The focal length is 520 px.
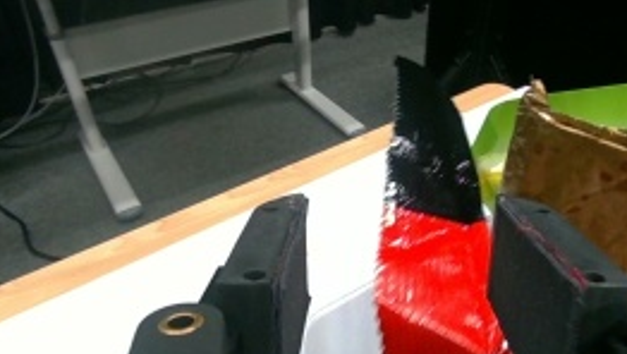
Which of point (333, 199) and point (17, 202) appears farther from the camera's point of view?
point (17, 202)

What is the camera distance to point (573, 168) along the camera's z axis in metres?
0.23

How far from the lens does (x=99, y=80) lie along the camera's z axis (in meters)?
2.05

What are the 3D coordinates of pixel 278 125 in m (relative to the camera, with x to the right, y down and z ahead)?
(-0.115, -0.174, 1.823)

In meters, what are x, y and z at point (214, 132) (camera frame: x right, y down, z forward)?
(-0.332, -0.147, 1.800)

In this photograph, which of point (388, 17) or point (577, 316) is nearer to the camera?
point (577, 316)

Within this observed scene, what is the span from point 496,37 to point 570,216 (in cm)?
132.8

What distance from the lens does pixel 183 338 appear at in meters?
0.07

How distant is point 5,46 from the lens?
1765 millimetres

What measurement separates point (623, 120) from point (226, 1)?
1.63 meters

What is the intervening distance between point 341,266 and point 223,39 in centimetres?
151.0

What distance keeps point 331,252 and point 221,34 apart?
1.49m

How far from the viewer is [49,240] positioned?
1414 mm

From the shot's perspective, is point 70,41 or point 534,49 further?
point 70,41

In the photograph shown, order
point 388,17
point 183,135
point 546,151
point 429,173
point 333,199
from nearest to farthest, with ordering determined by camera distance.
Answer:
point 429,173 → point 546,151 → point 333,199 → point 183,135 → point 388,17

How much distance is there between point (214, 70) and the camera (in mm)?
2171

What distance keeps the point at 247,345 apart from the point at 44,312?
374 millimetres

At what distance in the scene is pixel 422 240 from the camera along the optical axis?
5.80 inches

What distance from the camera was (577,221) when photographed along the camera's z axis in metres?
0.23

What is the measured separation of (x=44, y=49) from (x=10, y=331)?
5.422 feet

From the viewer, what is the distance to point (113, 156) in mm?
1644

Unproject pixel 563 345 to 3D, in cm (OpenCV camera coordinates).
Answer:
(3.6, 2.5, 7.2)

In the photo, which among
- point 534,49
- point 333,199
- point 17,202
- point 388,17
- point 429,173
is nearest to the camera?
point 429,173
